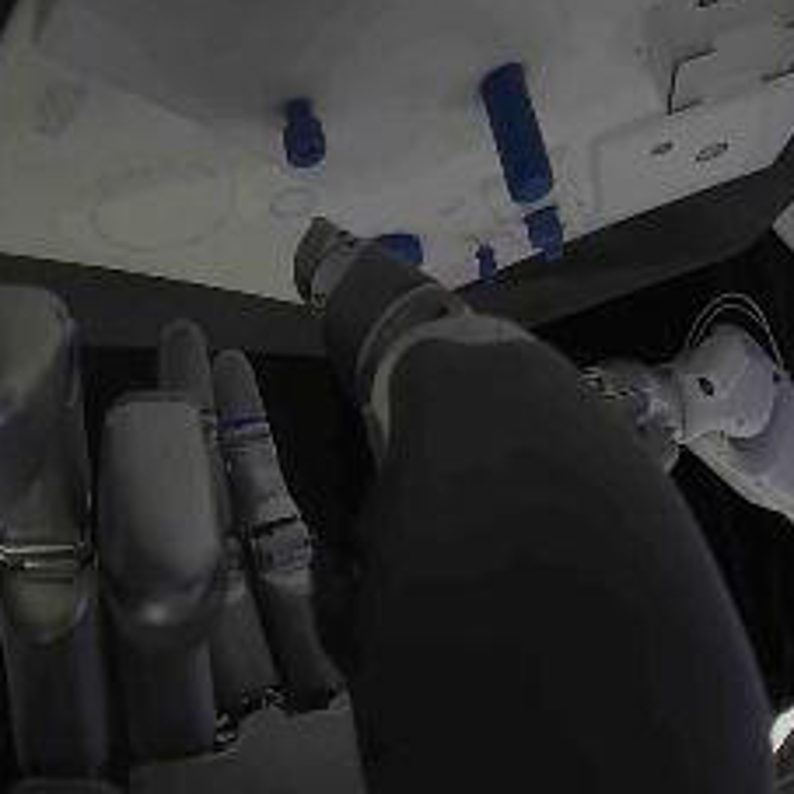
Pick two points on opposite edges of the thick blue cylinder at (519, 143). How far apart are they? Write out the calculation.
Physical size ≈ 3.9 cm
Opposite edges: (499, 71), (536, 202)
Size in pixels = √((536 − 499)² + (202 − 71)²) = 136 px
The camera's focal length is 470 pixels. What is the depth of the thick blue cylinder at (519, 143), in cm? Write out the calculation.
Distance from the camera = focal length × physical size / size in pixels = 470 × 3.9 / 136 = 13.5 cm
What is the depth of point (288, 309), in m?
0.366
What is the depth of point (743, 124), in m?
0.204
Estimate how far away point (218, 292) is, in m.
0.290
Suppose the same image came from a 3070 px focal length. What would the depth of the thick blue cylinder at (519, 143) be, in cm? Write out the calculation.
Distance from the camera = focal length × physical size / size in pixels = 3070 × 3.9 / 136 = 88.0 cm
